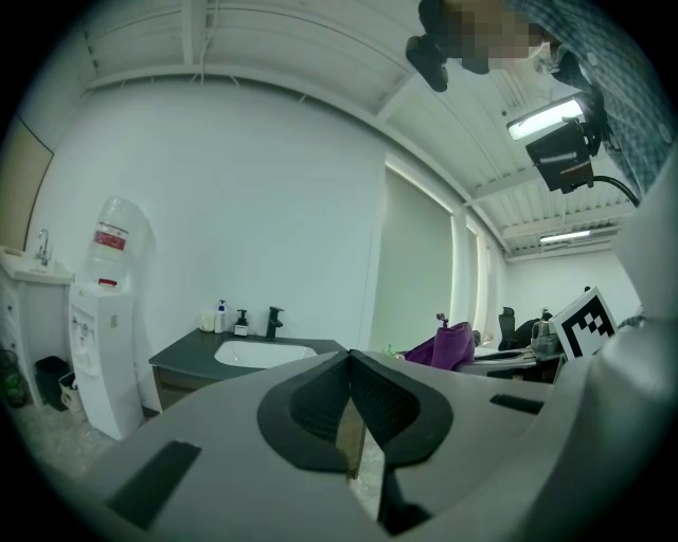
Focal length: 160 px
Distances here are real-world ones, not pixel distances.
range pixel (371, 175) to pixel (409, 333):
1.61 meters
estimated depth of pixel (334, 321):
1.05 meters
distance between pixel (334, 321) and pixel (340, 178):
1.08 meters
pixel (409, 333) compared to pixel (458, 203), nearer:
pixel (409, 333)
closest between pixel (423, 166) and pixel (464, 288):
pixel (423, 166)
pixel (371, 175) camera depth:
1.31 meters
